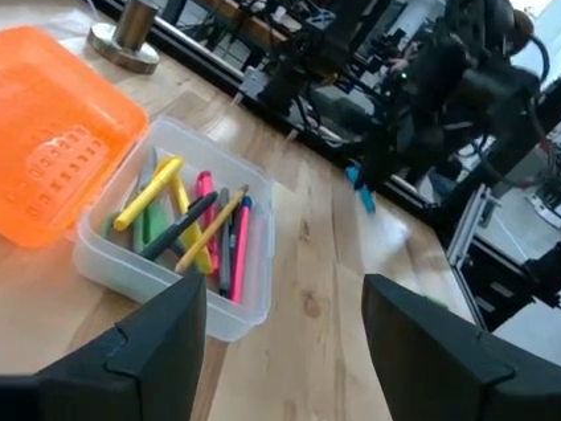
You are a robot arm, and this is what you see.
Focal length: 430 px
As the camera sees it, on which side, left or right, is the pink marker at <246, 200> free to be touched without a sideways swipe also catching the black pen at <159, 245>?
Right

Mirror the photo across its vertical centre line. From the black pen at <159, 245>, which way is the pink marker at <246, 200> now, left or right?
Left

